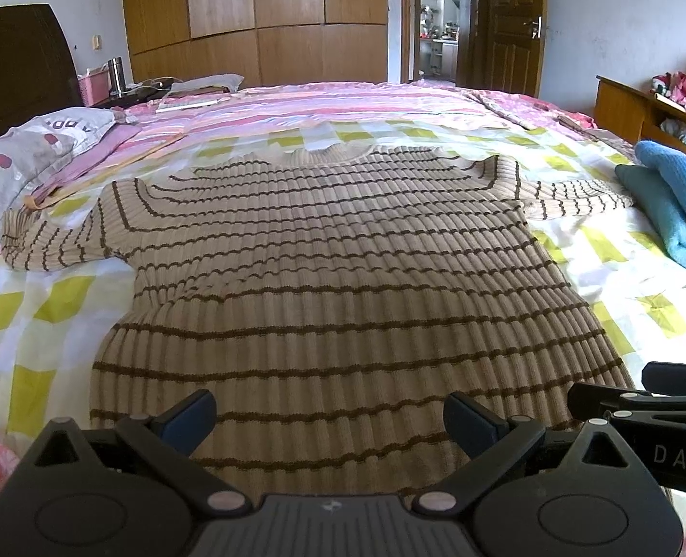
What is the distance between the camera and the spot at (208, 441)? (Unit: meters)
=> 0.160 m.
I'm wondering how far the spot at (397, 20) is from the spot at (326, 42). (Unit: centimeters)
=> 71.2 cm.
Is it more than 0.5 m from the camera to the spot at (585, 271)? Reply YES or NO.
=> NO.
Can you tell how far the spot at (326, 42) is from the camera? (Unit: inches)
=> 77.1 in.
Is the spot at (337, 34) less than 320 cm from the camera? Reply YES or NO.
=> YES.
